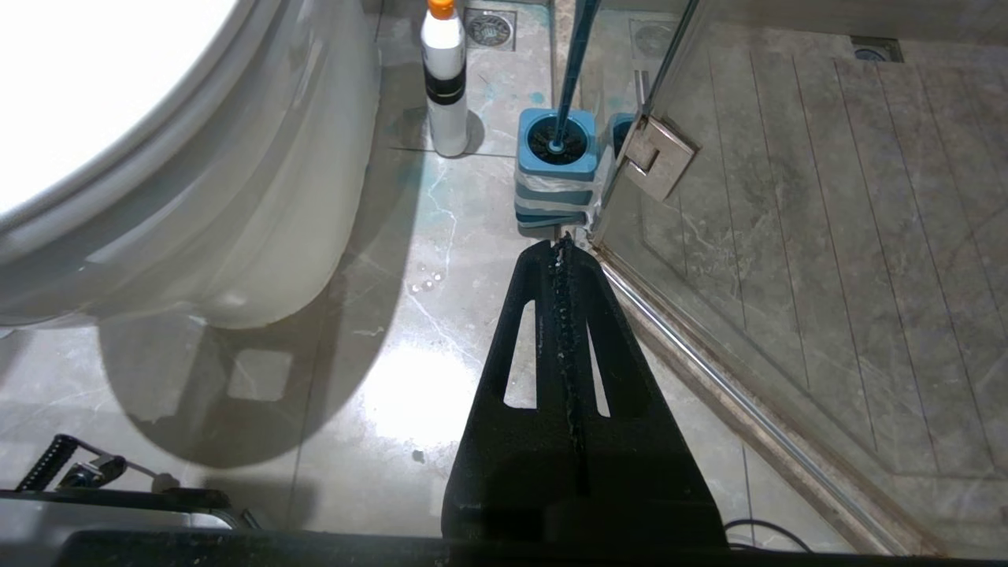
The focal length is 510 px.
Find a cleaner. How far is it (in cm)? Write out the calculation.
Pixel: (444, 79)
Edges: (424, 79), (466, 77)
Span in pixels = √((466 - 424)² + (79 - 77)²) = 42 px
Actual span ≈ 5.6 cm
Depth = focal length × actual span / span in pixels = 510 × 5.6 / 42 = 68.0 cm
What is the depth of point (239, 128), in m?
0.326
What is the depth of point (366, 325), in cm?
72.2
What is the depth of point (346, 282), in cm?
74.5
